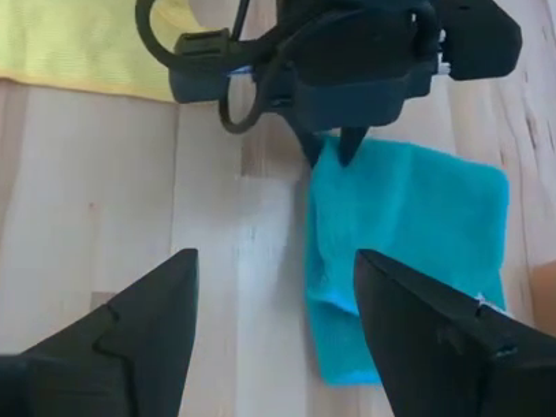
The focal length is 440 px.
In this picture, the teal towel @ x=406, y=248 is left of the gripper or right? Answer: Right.
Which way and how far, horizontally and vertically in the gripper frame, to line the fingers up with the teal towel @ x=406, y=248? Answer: Right: 103 mm; down: 85 mm.
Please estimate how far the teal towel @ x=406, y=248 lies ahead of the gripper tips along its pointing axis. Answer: 166 mm.
